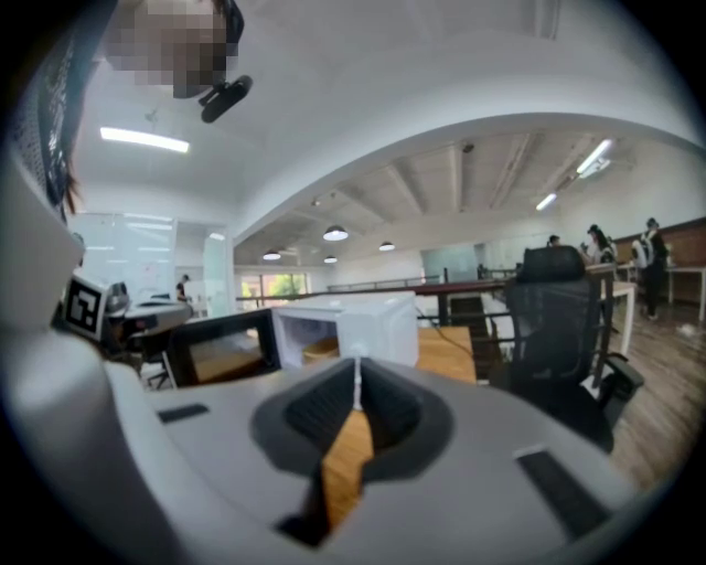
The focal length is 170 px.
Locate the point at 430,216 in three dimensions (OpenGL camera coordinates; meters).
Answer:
(2.516, 2.127, -5.246)

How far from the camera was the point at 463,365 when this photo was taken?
0.448 meters

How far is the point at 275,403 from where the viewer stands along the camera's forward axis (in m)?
0.053

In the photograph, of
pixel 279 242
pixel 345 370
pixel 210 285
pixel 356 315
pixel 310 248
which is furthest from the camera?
pixel 310 248

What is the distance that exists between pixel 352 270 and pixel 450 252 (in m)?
3.606

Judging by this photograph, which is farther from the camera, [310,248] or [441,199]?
[310,248]

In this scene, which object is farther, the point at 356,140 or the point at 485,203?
the point at 485,203

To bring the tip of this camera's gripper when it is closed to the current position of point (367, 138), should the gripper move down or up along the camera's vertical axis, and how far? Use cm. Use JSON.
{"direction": "up", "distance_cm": 130.1}

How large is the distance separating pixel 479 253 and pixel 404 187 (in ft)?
10.399

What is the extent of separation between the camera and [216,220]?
8.004 ft

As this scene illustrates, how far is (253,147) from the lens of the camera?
1995mm

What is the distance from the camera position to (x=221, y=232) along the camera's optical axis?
2728 millimetres

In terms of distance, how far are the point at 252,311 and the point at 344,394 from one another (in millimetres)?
512

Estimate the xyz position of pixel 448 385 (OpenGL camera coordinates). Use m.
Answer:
(0.043, -0.050, -0.065)

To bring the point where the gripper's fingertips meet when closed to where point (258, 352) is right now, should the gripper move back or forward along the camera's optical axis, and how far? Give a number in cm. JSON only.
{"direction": "forward", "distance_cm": 37.1}

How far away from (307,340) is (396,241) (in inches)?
220.12

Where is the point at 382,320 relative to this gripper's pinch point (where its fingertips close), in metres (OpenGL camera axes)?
(0.056, -0.028, -0.210)

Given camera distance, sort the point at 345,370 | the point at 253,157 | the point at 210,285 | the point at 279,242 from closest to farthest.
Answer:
1. the point at 345,370
2. the point at 253,157
3. the point at 210,285
4. the point at 279,242

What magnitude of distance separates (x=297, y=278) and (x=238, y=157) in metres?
4.652

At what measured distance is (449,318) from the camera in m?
1.050

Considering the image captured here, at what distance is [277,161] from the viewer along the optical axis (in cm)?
199.2

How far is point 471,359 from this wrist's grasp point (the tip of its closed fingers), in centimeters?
58.8

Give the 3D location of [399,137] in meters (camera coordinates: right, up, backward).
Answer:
(0.341, 1.133, -1.075)

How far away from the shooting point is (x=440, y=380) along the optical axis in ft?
0.232

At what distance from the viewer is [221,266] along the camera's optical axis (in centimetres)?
270.4

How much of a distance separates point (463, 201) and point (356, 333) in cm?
587.1

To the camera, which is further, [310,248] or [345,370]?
[310,248]
